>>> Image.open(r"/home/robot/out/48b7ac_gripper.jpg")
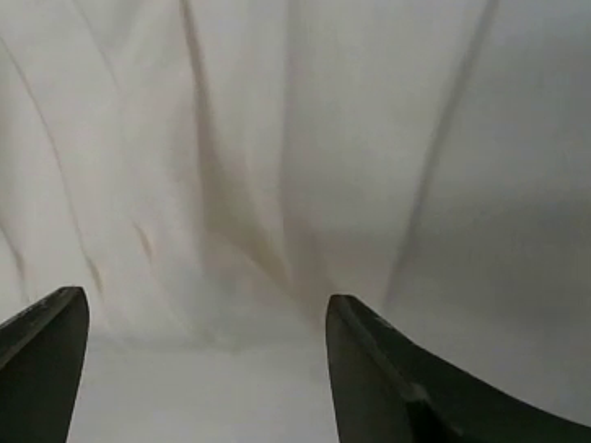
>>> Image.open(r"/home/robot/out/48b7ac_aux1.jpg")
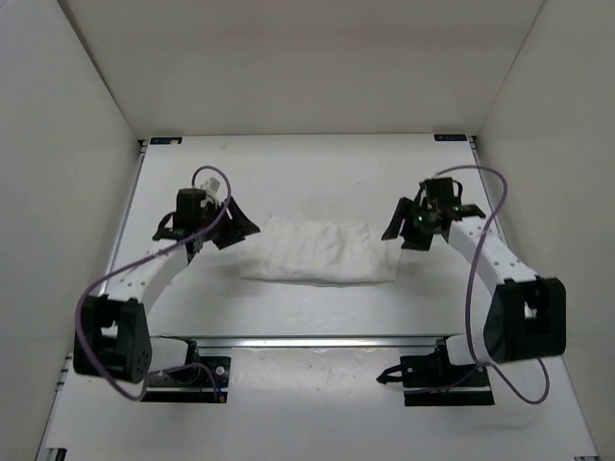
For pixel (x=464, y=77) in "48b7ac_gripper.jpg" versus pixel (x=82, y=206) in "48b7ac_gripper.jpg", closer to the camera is pixel (x=464, y=77) in "48b7ac_gripper.jpg".
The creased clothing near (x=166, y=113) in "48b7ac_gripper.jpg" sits 23.7 cm from the camera.
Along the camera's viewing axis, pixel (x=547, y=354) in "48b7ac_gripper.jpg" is 22.3 cm out.
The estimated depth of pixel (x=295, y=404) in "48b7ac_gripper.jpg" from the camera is 27.6 cm.
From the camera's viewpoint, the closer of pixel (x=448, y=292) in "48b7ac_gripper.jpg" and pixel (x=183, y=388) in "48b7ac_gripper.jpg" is pixel (x=448, y=292) in "48b7ac_gripper.jpg".
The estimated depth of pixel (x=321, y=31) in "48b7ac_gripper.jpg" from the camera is 20.5 cm.
